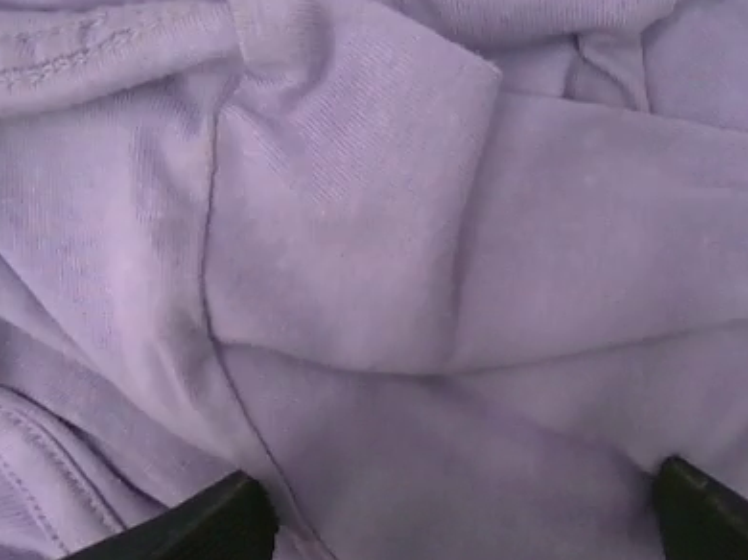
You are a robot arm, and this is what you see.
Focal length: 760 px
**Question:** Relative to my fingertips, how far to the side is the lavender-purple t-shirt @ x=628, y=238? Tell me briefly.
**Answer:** Looks like 0.028 m right.

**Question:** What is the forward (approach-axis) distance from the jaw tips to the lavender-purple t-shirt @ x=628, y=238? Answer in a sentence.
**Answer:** It's 0.023 m.

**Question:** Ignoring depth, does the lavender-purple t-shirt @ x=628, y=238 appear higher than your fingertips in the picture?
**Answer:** Yes.

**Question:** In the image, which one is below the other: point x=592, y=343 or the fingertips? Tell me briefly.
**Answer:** In the image, the fingertips are below point x=592, y=343.

